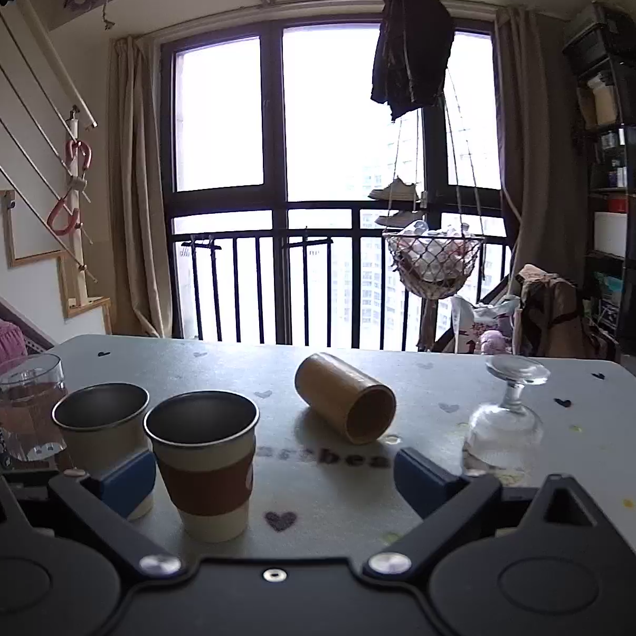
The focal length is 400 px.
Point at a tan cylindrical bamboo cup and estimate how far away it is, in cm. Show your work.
Pixel: (343, 397)
Endpoints: (326, 424), (360, 370)
Apparent span = √((360 - 326)² + (424 - 370)²) = 64 px
Actual span ≈ 6.7 cm
Depth = focal length · actual span / apparent span = 400 · 6.7 / 64 = 41.9 cm
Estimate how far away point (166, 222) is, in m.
2.164
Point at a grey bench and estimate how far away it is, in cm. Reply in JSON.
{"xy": [587, 410], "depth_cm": 41.3}
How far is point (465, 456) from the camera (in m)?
0.311
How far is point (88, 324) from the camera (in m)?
1.410
